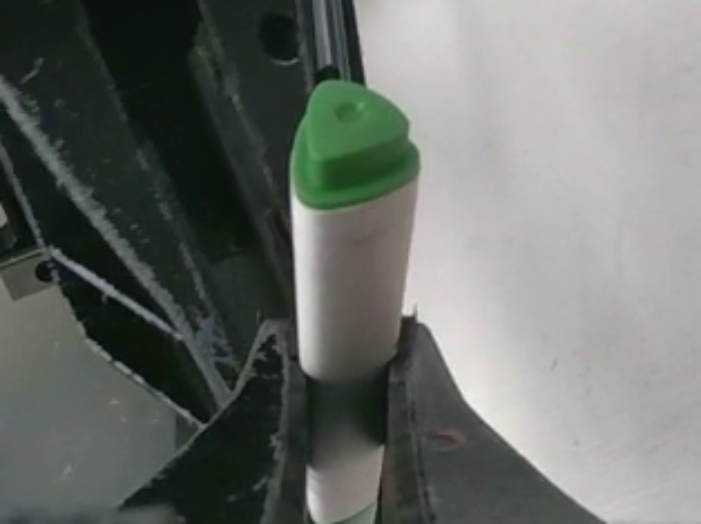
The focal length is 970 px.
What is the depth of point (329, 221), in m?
0.096
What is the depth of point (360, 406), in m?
0.105
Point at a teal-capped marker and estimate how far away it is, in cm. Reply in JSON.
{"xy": [351, 157], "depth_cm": 9.2}
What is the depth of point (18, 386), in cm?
65.3
